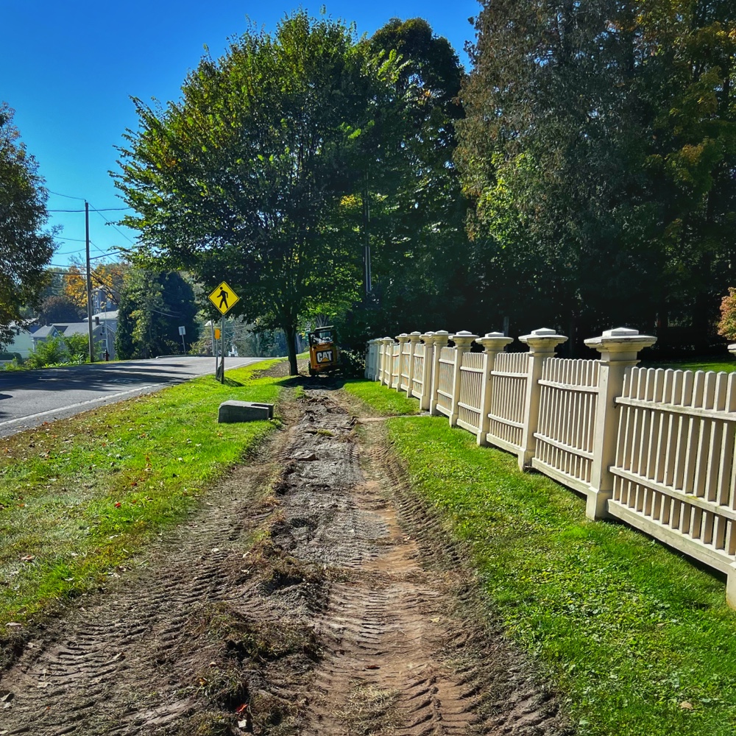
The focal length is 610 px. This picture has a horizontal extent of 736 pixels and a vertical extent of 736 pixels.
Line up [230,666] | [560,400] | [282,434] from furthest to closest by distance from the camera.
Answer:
[282,434] → [560,400] → [230,666]

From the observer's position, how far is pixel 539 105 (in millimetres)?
23984

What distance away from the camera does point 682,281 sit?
25.3 meters

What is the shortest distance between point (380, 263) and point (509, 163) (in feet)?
27.6

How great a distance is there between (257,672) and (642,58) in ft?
90.1

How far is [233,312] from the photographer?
27.5 metres

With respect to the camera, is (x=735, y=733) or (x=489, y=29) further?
(x=489, y=29)

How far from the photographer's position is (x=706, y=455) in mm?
4090

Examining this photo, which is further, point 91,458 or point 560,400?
point 91,458

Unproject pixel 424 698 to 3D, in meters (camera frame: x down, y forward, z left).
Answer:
(1.74, 3.19, -0.30)

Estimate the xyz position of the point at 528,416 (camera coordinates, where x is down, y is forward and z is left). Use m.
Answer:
(0.57, 7.16, -1.90)

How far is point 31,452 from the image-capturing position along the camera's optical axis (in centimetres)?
877

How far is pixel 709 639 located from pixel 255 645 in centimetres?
252

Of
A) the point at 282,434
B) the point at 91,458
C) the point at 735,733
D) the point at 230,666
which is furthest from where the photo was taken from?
the point at 282,434

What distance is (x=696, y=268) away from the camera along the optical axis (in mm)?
26828

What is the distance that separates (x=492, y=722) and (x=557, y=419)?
3.99m

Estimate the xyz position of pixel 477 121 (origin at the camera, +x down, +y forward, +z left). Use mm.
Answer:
(-11215, 27594, -4979)

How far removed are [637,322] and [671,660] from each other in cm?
2878

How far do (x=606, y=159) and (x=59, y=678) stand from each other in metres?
23.5

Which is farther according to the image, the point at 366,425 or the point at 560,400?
the point at 366,425

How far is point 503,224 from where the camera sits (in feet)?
94.3

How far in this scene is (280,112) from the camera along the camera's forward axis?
25469mm

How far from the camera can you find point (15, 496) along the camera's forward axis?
6562 millimetres
